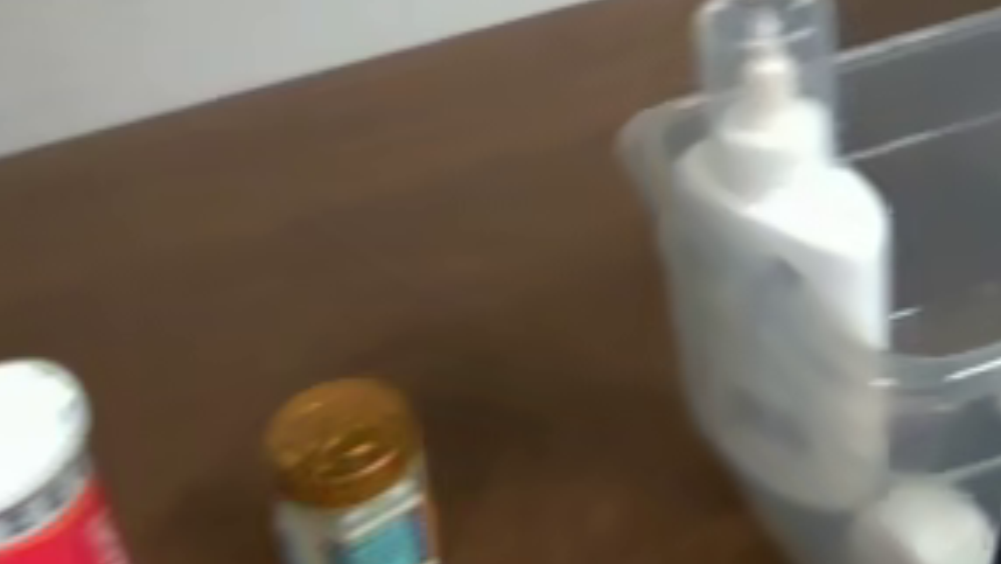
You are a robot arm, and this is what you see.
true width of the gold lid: 3.8 centimetres.
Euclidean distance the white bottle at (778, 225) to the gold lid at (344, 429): 12.2 centimetres.
